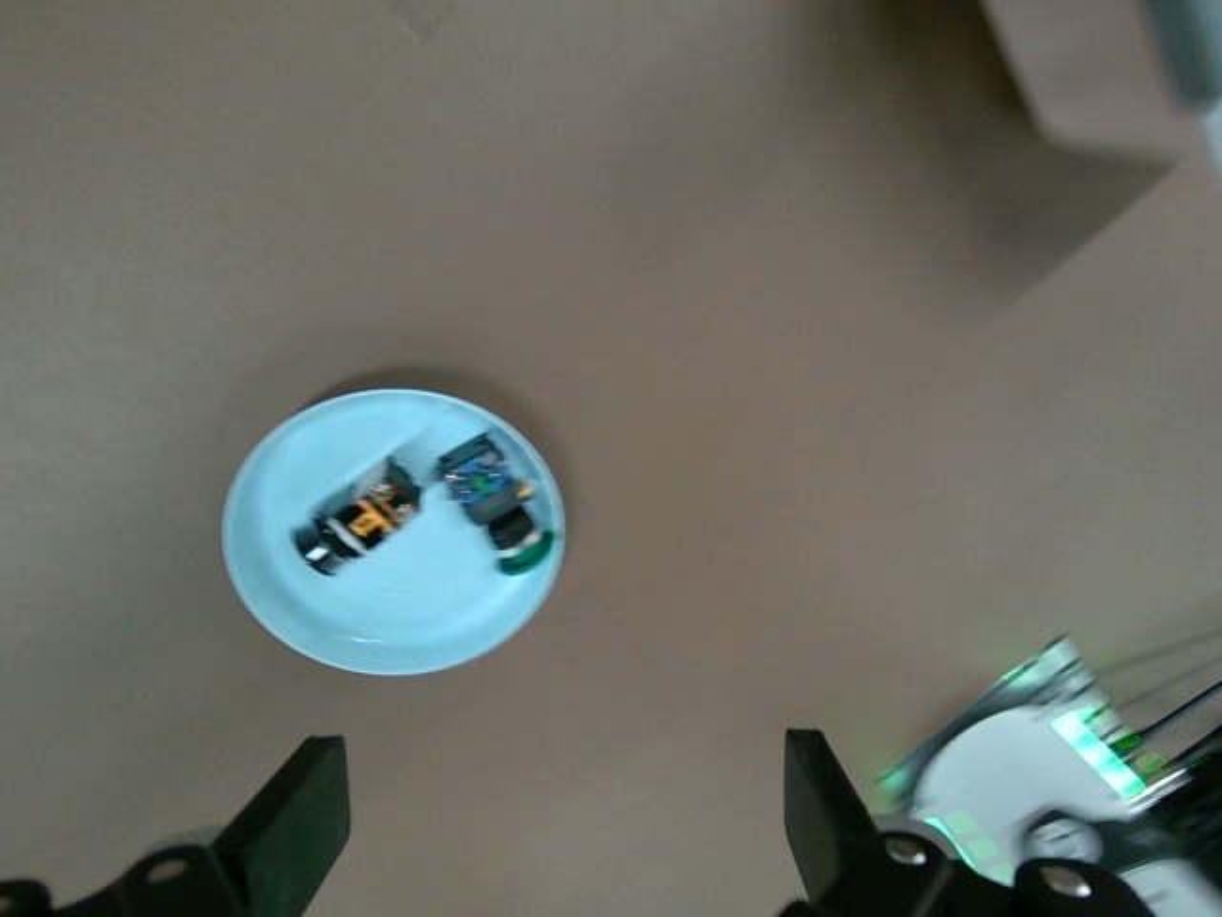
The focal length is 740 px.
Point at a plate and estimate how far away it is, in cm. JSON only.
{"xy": [426, 602], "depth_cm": 46.5}
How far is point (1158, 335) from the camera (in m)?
0.51
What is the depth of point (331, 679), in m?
0.47
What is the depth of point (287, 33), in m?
0.33
